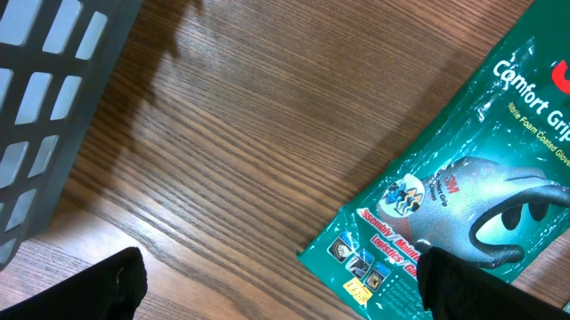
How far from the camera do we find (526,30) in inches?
7.05

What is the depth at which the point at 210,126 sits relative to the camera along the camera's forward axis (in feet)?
0.683

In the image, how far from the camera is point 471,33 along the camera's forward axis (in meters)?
0.194

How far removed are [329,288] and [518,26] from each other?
0.212m

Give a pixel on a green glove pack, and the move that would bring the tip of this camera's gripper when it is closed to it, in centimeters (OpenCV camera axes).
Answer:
(463,190), offset (12.2, -1.3, 10.1)

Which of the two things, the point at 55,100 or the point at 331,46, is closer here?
the point at 55,100

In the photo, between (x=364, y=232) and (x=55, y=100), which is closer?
(x=55, y=100)

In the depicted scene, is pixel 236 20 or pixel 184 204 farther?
pixel 184 204

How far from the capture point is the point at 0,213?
0.494 ft

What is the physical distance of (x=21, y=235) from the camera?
0.590 ft

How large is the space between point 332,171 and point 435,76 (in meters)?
0.097

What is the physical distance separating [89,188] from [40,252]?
0.068 meters

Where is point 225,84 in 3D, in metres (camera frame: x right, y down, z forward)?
(-0.043, -0.054, 0.203)

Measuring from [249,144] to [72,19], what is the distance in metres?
0.119

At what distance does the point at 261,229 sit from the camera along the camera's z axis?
22.0cm

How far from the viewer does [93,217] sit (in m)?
0.220

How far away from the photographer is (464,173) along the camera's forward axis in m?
0.195

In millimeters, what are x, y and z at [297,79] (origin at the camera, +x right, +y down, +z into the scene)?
(7, -57, 202)
